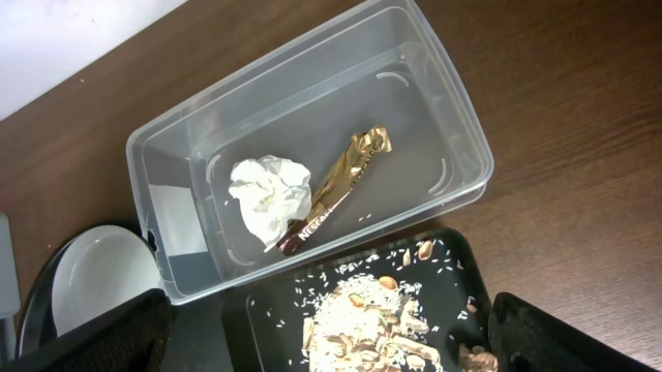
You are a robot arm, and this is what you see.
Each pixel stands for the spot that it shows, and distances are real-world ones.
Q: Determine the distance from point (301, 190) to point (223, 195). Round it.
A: Best guess: 12 cm.
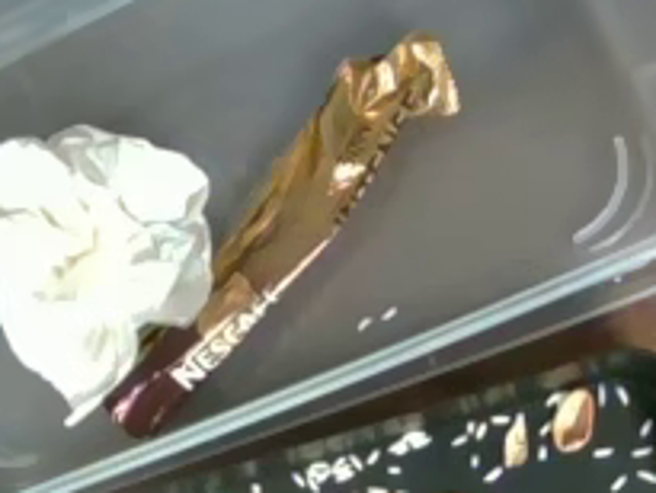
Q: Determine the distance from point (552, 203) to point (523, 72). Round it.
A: Best guess: 5 cm.
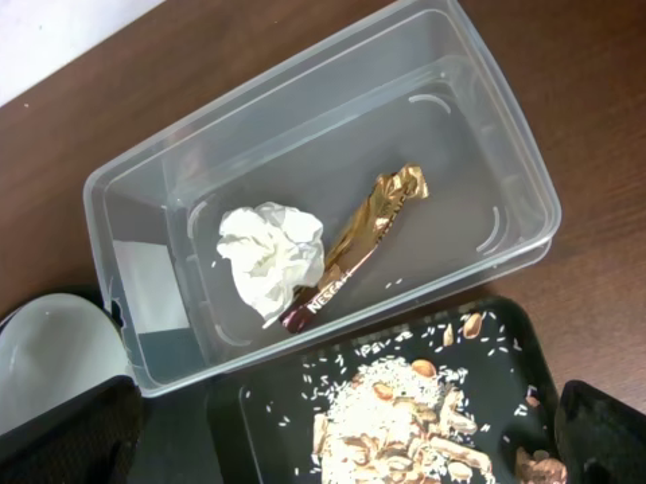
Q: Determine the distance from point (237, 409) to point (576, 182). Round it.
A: Best guess: 35 cm.
